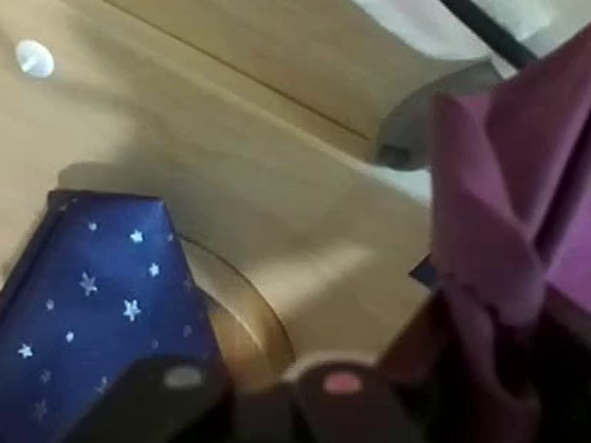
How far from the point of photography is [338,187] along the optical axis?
17.37 inches

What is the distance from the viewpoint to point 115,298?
414mm

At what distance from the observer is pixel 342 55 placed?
1.361 ft

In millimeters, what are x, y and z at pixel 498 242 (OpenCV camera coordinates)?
(29, 3, 151)

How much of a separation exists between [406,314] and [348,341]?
1.076 feet

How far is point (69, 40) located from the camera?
443mm

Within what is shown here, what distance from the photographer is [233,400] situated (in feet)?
0.42

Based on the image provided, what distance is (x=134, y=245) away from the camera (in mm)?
422

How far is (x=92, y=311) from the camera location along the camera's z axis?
0.41 metres

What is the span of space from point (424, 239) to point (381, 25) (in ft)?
0.36

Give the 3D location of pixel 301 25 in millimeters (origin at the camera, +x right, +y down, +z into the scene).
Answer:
(2, -77, 414)

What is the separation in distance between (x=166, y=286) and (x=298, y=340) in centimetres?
9.0

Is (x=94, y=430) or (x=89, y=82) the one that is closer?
(x=94, y=430)

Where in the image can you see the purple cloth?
[527, 148]

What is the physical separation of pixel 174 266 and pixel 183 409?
324 millimetres

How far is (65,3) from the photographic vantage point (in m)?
0.43
